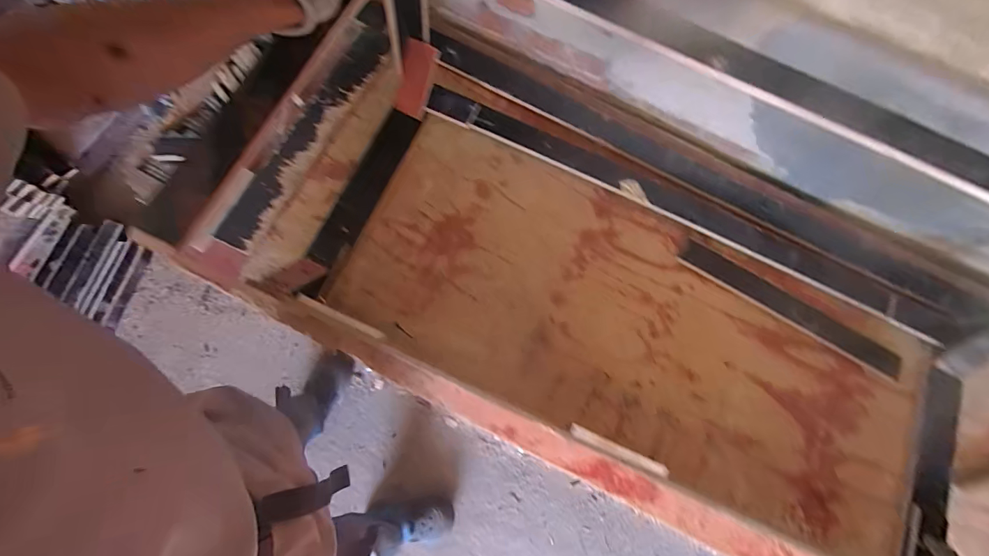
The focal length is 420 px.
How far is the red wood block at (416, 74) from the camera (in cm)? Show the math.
Edges: (423, 41), (408, 116)
True size ~ 16.7 cm
Size in the image = sqrt((423 - 408)**2 + (116 - 41)**2) = 76 px
Distance = focal length * true size / size in the image = 420 * 16.7 / 76 = 92.3 cm
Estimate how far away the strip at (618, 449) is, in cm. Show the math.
Edges: (569, 429), (669, 475)
True size ~ 17.3 cm
Size in the image = sqrt((669 - 569)**2 + (475 - 429)**2) = 110 px
Distance = focal length * true size / size in the image = 420 * 17.3 / 110 = 66.1 cm
